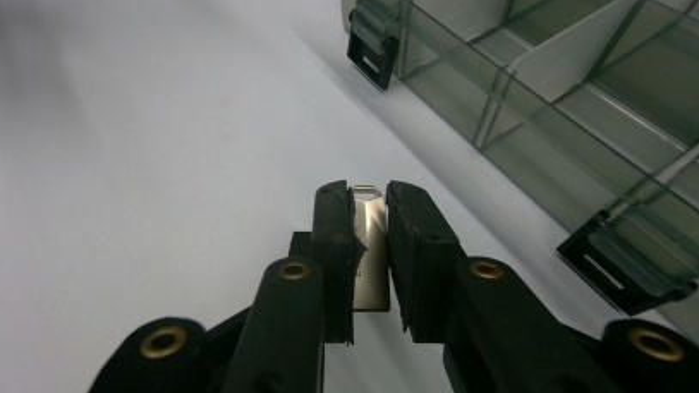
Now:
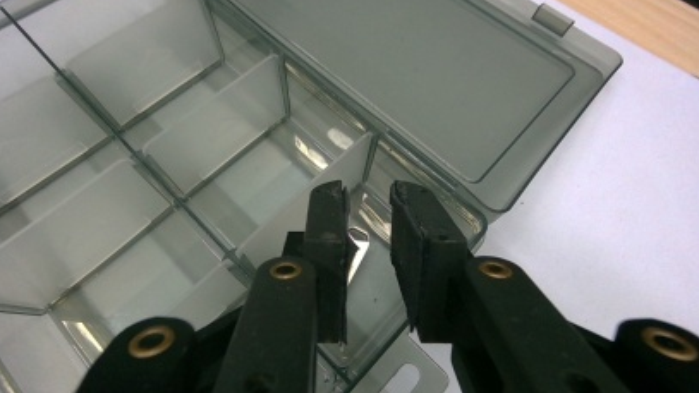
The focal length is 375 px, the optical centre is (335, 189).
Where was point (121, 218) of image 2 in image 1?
[573, 67]
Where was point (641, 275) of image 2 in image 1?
out of view
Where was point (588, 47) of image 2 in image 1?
out of view
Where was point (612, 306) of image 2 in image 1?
out of view
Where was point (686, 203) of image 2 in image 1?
out of view
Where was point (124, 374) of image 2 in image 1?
on the gripper
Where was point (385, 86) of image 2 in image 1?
out of view
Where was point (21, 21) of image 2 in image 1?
out of view
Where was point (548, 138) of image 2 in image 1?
out of view
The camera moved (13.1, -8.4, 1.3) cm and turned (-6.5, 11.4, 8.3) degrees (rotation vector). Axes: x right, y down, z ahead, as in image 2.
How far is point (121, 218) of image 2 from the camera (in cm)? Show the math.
Same point in image 1: (573, 67)
Lens distortion: small
With the camera's turn undone = (573, 67) rotated by (6.5, -11.4, -8.3) degrees = (466, 5)
Shift in x = 466 - 121 = 345 px
Pixels from centre = 466 - 335 = 131 px
Depth = (focal length · move right - pixels from centre · move ahead) / shift = (375 · 13.1 - 131 · 1.3) / 345 = (4912.5 - 170.3) / 345 = 4742.2 / 345 = 13.7 cm
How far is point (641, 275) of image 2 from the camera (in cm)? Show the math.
Same point in image 1: out of view, so can't triangulate
Estimated depth ≈ 15.3 cm
